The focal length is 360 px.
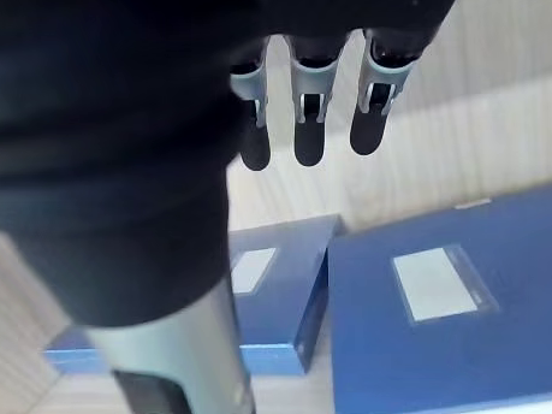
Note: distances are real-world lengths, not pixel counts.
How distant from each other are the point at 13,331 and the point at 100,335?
16.32 inches

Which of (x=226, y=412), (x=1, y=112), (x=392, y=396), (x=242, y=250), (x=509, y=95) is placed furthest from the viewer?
(x=242, y=250)

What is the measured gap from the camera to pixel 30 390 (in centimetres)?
37.2

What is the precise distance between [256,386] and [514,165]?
12.99 inches

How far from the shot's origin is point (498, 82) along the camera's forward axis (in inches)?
13.58

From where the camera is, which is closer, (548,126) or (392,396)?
(392,396)

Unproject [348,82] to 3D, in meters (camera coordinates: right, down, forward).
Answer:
(0.070, -0.120, 0.370)

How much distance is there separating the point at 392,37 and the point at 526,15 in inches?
11.37

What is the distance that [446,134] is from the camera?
381 mm

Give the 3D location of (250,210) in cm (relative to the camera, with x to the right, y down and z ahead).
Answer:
(-3.4, 0.5, 47.9)

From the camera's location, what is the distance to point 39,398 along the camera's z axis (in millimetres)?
377

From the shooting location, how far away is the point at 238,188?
47.0cm

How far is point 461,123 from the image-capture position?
1.224 feet

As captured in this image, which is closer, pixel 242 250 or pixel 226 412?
pixel 226 412

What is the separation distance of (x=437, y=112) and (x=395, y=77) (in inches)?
10.79

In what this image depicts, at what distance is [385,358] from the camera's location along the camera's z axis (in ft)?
0.749

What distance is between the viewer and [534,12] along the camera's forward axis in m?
0.310

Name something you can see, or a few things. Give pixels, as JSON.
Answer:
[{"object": "folder", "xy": [528, 325]}]
